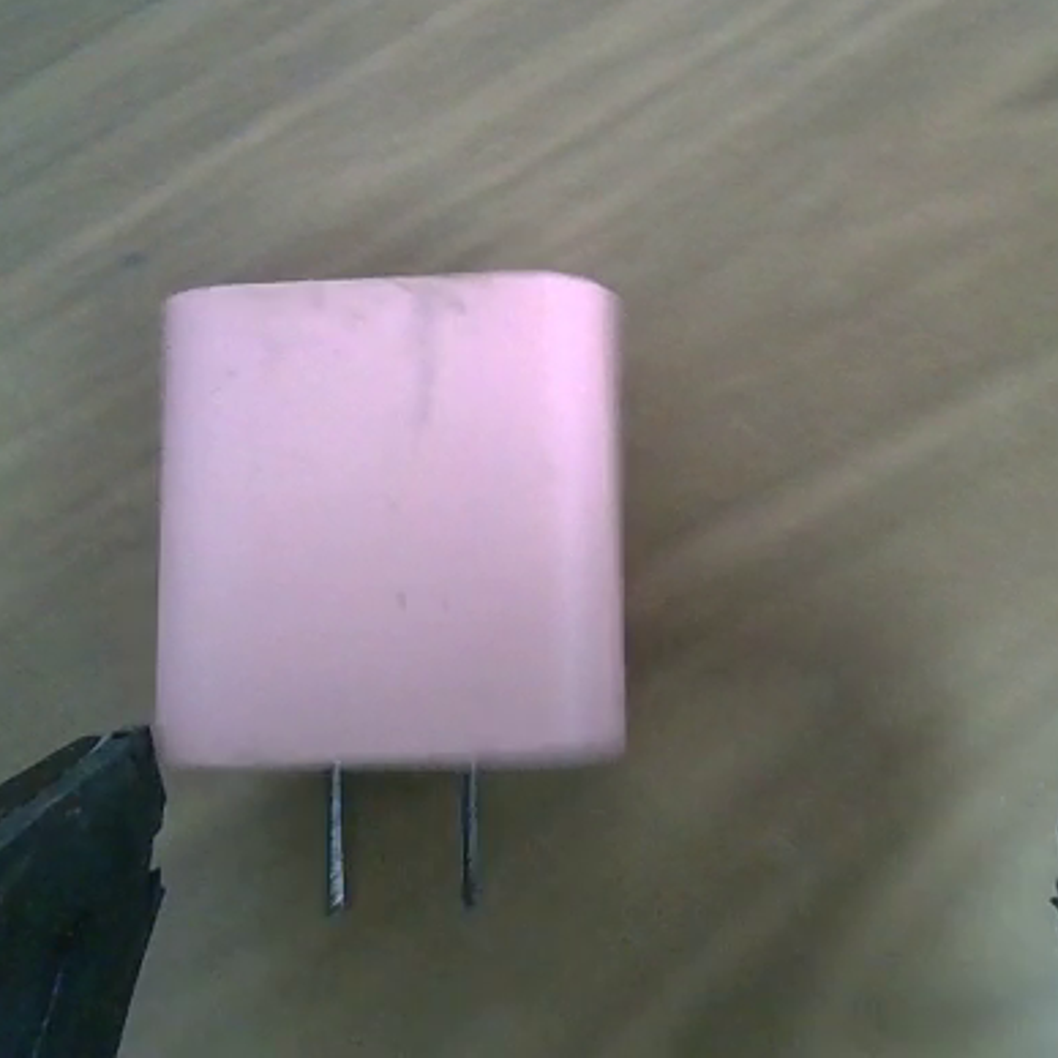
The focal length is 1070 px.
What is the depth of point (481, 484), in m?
0.091
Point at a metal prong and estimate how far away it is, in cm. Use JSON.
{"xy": [334, 819], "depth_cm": 11.2}
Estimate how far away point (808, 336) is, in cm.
12.0
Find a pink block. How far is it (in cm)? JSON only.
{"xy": [394, 451], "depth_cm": 9.1}
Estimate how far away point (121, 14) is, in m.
0.131
